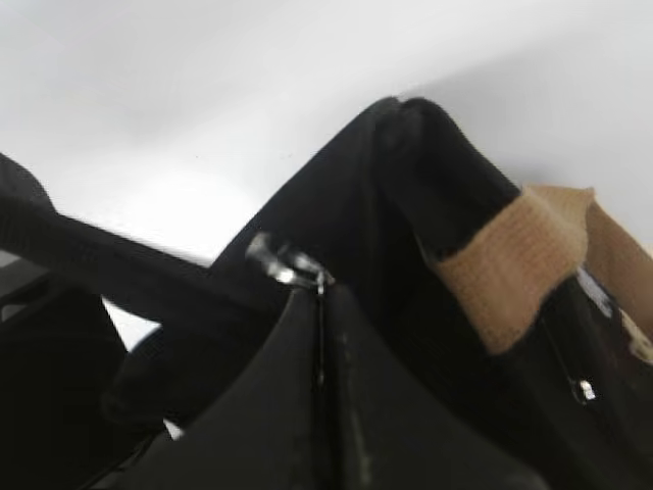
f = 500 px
Question: How far away does the spot at pixel (129,182) sit from the point where this was shot?
1: 159 mm 2: 83 mm 3: 304 mm
Answer: 3

Question: How far away does the spot at pixel (258,373) sit from the point where this was shot?
1: 22 mm 2: 82 mm 3: 159 mm 4: 43 mm
Answer: 2

Question: How far away does the spot at pixel (363,399) sit from the point where this was shot?
1: 74 mm 2: 123 mm
Answer: 1

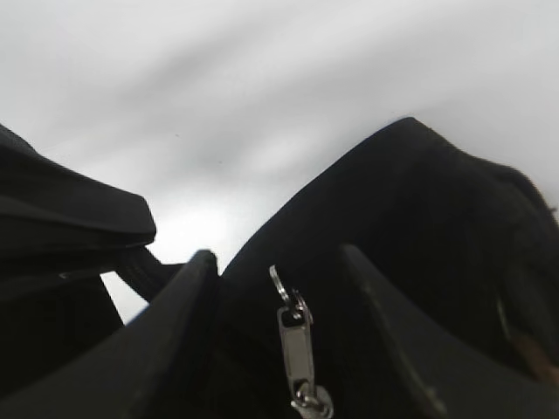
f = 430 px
Question: How far away does the spot at pixel (172,243) sit from the point where this was shot?
1: 477 mm 2: 184 mm 3: 114 mm 4: 296 mm
Answer: 4

Question: How far away does the spot at pixel (308,16) sit from the point where this was shot?
1: 733 mm 2: 264 mm 3: 440 mm 4: 159 mm
Answer: 2

Question: How far away does the spot at pixel (48,110) sit from the point where this was shot?
1: 298 mm 2: 138 mm
Answer: 1

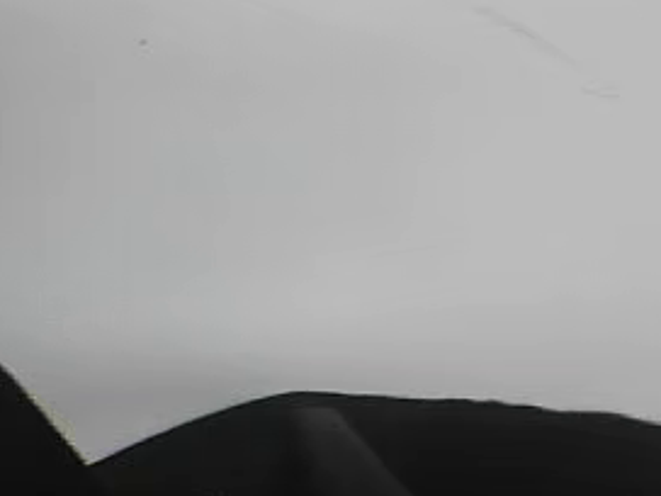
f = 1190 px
Question: How far away does the spot at pixel (424,25) sit from the point where this was shot?
1: 1133 mm 2: 615 mm 3: 181 mm 4: 333 mm
Answer: 4

Question: How far away does the spot at pixel (95,300) sit from the point where this was shot?
1: 288 mm 2: 133 mm
Answer: 1

Question: How far away does the spot at pixel (127,246) sit from the point where this was shot?
1: 457 mm 2: 293 mm
Answer: 2

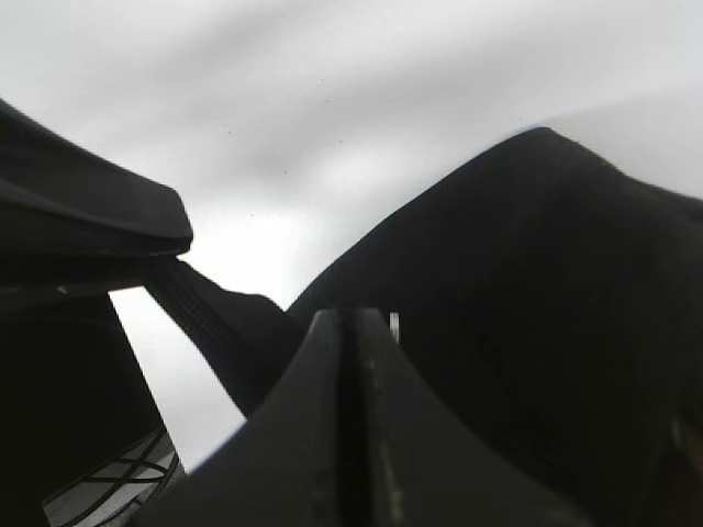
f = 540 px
Question: How far away does the spot at pixel (210,71) sit from the point where this was shot?
1: 122 mm 2: 266 mm
Answer: 2

Question: How far away does the spot at pixel (194,168) sit from the point where this was shot?
1: 730 mm 2: 275 mm 3: 448 mm 4: 169 mm
Answer: 2

Question: How far away does the spot at pixel (450,418) sit from the point where this was shot?
1: 117 mm 2: 78 mm
Answer: 2

